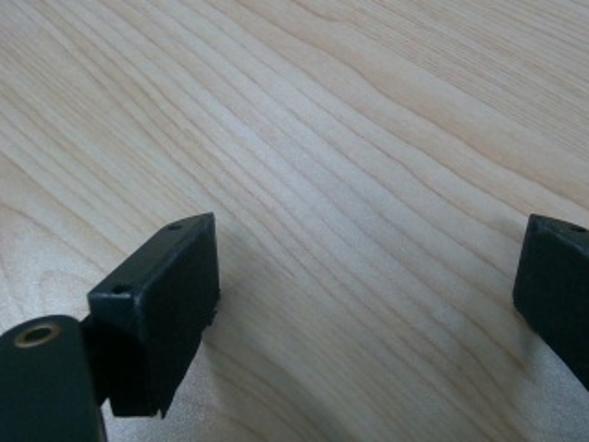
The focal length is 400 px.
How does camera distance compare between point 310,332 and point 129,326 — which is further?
point 310,332

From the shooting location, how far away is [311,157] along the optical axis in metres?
0.126

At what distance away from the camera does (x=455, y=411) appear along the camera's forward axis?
0.299 feet

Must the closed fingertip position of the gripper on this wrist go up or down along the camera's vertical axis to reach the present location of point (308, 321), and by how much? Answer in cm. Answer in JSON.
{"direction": "down", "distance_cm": 1.9}

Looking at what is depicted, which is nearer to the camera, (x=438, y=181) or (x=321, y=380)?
(x=321, y=380)

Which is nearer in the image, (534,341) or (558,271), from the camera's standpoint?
(558,271)

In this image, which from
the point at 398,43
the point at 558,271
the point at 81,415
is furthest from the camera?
the point at 398,43

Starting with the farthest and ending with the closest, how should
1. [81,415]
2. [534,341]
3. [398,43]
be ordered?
1. [398,43]
2. [534,341]
3. [81,415]

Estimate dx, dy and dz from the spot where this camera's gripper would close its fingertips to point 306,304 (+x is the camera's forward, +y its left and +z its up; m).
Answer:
(-0.006, 0.015, -0.016)

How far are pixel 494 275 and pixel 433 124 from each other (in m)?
0.053

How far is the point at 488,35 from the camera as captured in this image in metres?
0.145

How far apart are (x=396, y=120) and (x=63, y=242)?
0.108m

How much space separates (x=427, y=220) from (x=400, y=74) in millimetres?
58

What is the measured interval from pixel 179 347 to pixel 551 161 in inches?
4.62

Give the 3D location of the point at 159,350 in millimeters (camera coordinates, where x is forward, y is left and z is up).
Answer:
(70, 23, -22)

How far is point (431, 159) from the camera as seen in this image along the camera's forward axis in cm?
12.2

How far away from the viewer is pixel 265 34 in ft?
0.505

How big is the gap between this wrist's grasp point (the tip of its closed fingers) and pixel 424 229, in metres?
0.019

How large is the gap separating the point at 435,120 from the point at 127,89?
10.7cm

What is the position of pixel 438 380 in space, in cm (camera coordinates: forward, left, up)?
(9.4, -3.5, -3.9)

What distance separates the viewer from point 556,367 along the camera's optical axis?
0.093 m

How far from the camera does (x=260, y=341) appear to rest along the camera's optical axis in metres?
0.102

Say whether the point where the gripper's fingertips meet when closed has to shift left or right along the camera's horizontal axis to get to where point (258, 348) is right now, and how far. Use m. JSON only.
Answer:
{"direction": "left", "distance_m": 0.027}

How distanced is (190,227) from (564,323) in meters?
0.077

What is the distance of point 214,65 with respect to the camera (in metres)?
0.148

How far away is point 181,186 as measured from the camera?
0.410 ft

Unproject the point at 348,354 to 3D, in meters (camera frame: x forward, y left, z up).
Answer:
(0.099, -0.014, -0.033)
